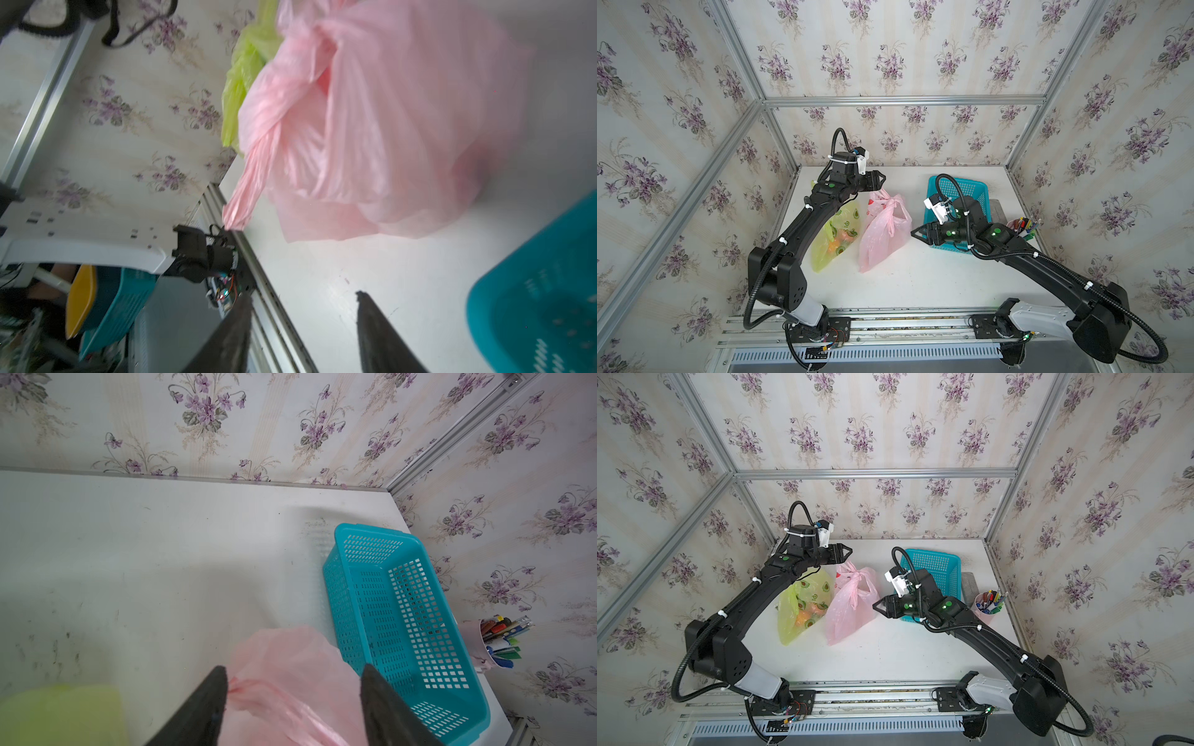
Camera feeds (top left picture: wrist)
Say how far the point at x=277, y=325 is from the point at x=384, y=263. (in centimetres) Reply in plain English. Roughly 22.0 centimeters in a straight line.
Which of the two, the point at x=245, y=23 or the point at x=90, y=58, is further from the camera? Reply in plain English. My answer is the point at x=245, y=23.
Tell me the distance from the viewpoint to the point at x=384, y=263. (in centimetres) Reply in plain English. 28.9 centimeters, roughly.
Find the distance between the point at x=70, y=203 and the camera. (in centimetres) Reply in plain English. Approximately 53.1 centimeters.
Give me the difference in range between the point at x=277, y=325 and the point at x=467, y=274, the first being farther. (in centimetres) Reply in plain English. About 13.7 centimeters further away.
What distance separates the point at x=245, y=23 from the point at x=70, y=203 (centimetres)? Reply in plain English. Just about 63.0 centimeters.
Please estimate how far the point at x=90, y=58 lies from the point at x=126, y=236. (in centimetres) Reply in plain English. About 39.2 centimeters, straight-line.
